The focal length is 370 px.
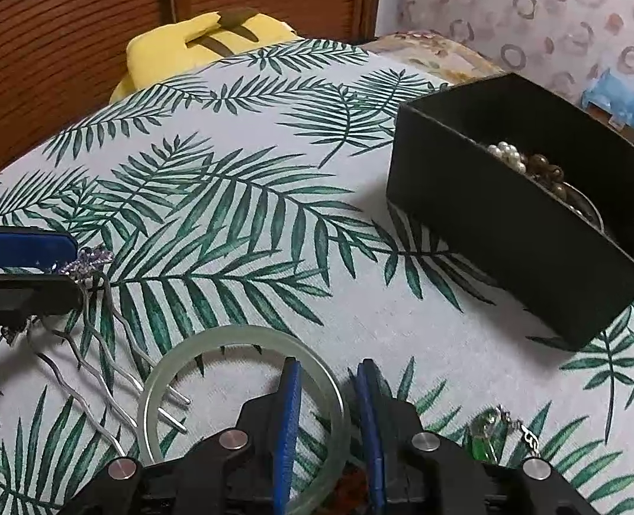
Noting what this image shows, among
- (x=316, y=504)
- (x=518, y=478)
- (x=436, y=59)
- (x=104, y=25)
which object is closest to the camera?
(x=518, y=478)

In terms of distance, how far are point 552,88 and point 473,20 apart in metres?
0.57

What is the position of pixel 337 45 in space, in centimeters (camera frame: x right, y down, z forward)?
(2.1, -24.0, 36.3)

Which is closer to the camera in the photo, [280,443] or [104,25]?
[280,443]

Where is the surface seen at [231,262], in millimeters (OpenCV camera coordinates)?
(-39, 2, 162)

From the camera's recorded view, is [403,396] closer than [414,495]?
No

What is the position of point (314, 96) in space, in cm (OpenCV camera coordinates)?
(-0.3, -12.9, 27.2)

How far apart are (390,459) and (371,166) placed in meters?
0.17

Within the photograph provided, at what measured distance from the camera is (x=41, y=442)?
3.98 inches

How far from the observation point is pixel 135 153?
8.83 inches

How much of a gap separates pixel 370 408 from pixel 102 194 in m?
0.20

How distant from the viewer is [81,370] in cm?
12.4

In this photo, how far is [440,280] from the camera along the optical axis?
0.16m

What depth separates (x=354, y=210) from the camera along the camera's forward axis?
0.605 ft

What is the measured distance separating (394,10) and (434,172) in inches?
91.80

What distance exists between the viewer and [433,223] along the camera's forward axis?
0.17m

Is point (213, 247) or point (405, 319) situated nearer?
point (405, 319)

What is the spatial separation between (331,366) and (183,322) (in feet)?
0.21

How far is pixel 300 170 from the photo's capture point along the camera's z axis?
20.6cm

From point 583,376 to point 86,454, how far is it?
0.680ft

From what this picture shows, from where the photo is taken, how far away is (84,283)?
15.2 centimetres

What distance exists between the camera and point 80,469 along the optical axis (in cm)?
9.7

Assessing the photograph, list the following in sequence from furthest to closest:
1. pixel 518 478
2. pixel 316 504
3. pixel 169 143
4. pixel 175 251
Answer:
pixel 169 143
pixel 175 251
pixel 316 504
pixel 518 478
